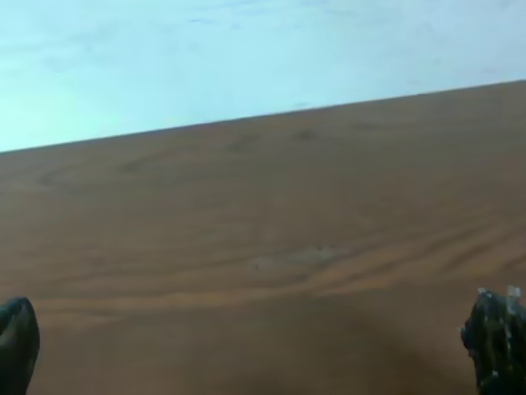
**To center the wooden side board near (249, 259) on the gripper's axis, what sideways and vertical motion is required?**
The gripper should go 3 mm right and 135 mm down.

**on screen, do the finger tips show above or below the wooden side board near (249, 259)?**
In the image, the finger tips are below the wooden side board near (249, 259).

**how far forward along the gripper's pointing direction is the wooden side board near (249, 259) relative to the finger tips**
The wooden side board near (249, 259): 227 mm.

